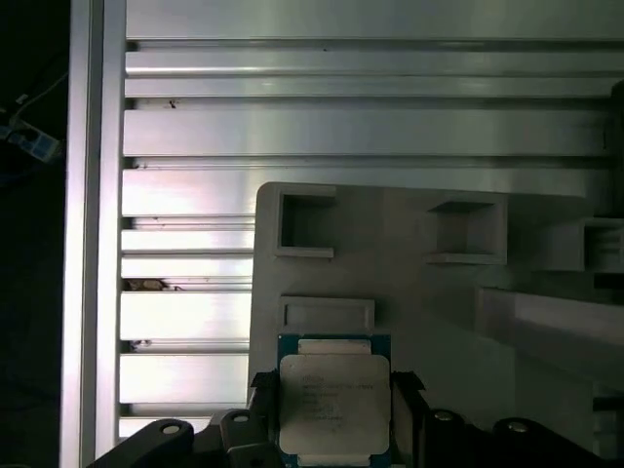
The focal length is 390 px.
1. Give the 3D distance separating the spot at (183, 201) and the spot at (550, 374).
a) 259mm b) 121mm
a
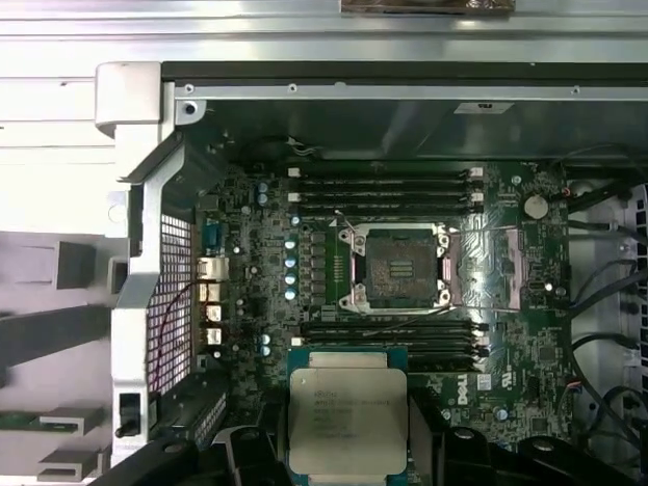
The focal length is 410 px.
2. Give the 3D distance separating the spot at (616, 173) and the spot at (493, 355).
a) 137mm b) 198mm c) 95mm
b
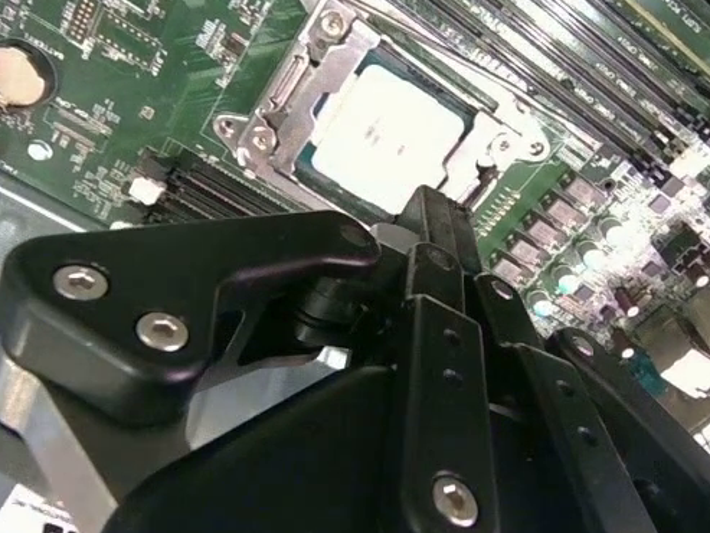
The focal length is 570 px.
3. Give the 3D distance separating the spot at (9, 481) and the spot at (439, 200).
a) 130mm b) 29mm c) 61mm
a
